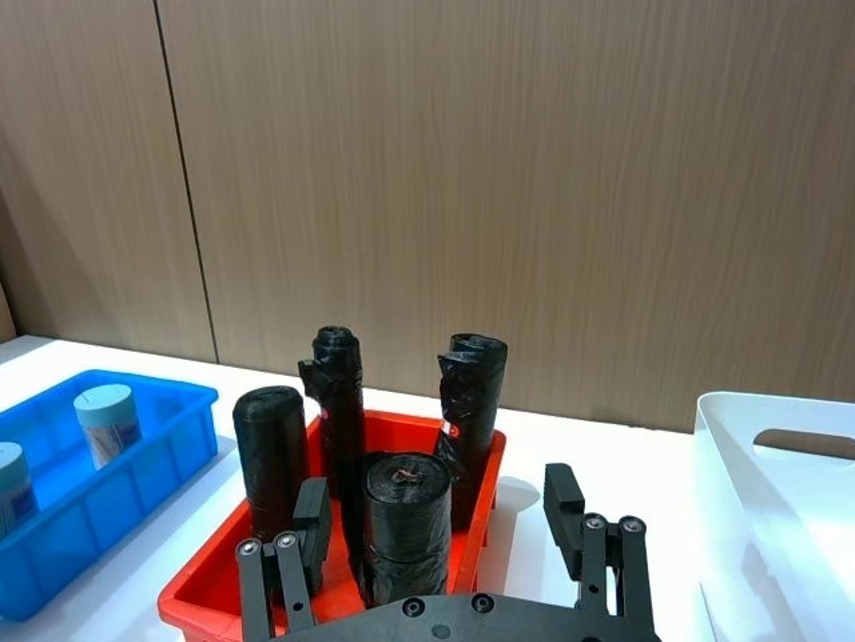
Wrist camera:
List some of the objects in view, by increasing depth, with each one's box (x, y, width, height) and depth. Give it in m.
black plastic bag roll: [363, 453, 89, 154]; 0.259 m
black plastic bag roll: [232, 387, 75, 156]; 0.330 m
red plastic tray: [158, 411, 347, 231]; 0.333 m
blue plastic tray: [0, 370, 218, 251]; 0.405 m
black plastic bag roll: [434, 333, 74, 197]; 0.413 m
white plastic basket: [695, 392, 160, 250]; 0.430 m
black plastic bag roll: [298, 326, 67, 257]; 0.444 m
blue lidded container: [73, 384, 69, 84]; 0.489 m

